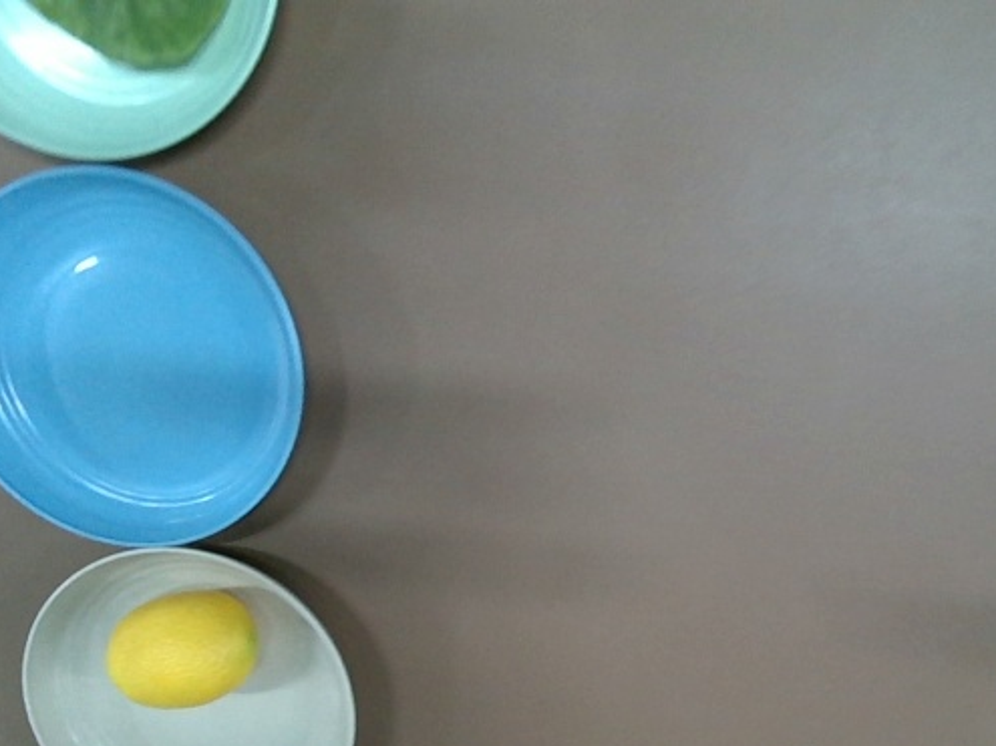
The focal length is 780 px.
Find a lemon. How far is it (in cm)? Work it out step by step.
Position in the image: (186, 646)
Endpoints: (178, 594), (185, 706)
Span in pixels = sqrt((185 - 178)**2 + (706 - 594)**2) = 112 px
True span ~ 6.0 cm
Depth = focal length * true span / span in pixels = 780 * 6.0 / 112 = 41.8 cm
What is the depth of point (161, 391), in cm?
42.8
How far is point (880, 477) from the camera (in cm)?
42.4
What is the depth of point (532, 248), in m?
0.404
